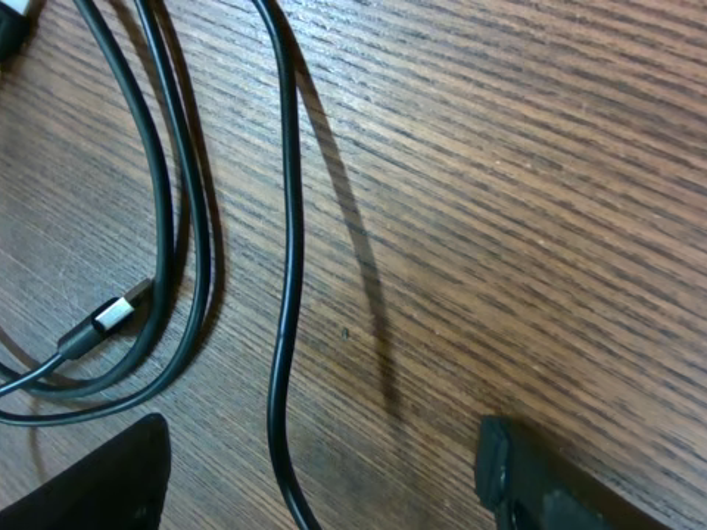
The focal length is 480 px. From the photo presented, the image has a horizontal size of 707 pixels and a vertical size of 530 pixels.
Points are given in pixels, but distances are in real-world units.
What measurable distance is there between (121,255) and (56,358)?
36 mm

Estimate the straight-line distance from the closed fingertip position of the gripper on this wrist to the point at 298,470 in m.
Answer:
0.031

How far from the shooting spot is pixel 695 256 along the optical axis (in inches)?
3.20

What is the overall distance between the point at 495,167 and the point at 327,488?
84 mm

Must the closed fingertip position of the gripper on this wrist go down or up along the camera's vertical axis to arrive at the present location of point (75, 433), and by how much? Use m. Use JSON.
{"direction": "down", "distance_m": 0.020}

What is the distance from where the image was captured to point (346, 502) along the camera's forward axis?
0.115 m

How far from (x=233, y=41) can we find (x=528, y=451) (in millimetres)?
102

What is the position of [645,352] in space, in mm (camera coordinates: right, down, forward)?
(52, 15, 86)

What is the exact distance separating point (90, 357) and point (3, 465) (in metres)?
0.074

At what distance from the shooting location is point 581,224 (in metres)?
0.086

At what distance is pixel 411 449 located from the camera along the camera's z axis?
0.349 feet

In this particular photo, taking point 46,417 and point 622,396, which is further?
point 46,417

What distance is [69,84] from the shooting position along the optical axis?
12.7cm

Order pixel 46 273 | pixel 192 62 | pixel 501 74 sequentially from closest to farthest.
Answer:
pixel 501 74 → pixel 192 62 → pixel 46 273

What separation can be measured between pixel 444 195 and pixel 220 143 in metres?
0.054

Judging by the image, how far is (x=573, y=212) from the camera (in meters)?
0.087

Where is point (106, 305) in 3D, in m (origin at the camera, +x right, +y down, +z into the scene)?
(-0.066, 0.011, 0.125)

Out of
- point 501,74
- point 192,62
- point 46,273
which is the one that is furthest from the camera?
point 46,273

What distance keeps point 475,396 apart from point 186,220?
8.0cm

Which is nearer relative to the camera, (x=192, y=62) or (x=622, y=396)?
(x=622, y=396)

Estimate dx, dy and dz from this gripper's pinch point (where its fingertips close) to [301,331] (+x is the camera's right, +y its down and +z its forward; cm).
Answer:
(-0.8, -1.9, 1.7)

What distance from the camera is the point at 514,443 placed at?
0.083 m

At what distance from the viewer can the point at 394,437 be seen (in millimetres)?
107

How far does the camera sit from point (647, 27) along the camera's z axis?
0.078m

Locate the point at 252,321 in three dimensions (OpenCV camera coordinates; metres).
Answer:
(-0.025, 0.014, 0.117)

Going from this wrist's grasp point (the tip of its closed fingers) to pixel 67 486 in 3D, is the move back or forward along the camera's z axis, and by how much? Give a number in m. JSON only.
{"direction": "back", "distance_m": 0.033}

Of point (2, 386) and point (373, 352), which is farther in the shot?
point (2, 386)
